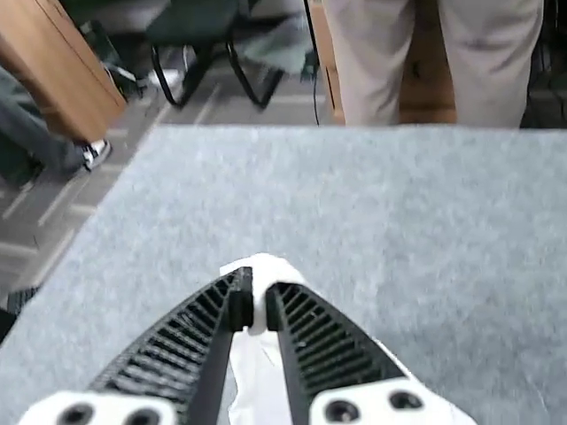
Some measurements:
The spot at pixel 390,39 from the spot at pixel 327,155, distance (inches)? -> about 17.3 in
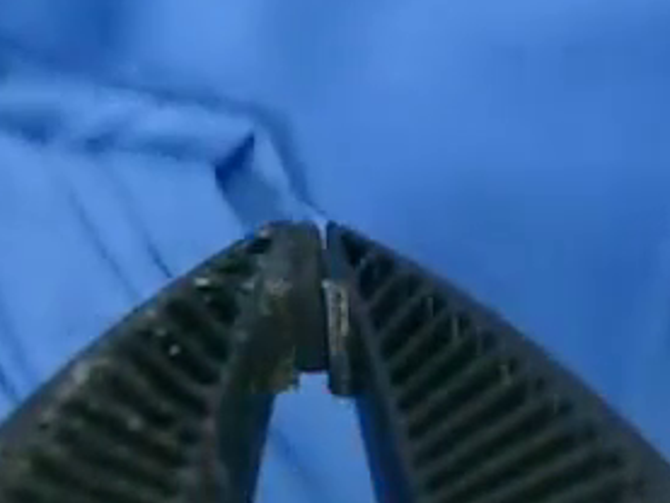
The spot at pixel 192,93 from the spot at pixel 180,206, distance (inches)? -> about 0.7 in
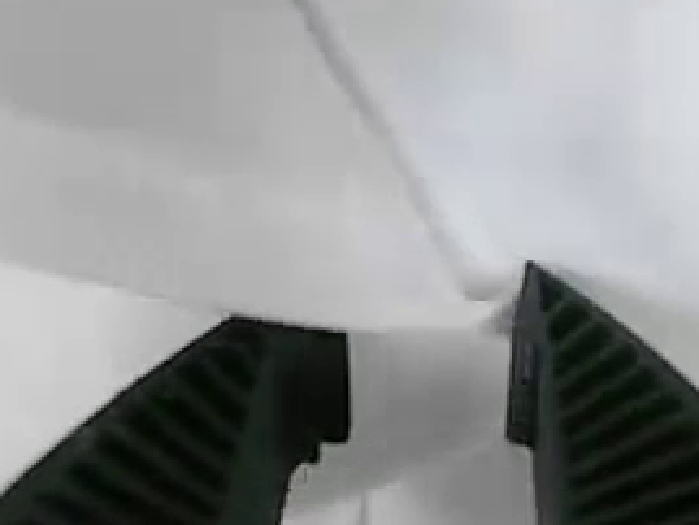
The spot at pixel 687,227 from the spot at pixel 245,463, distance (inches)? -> about 2.2 in
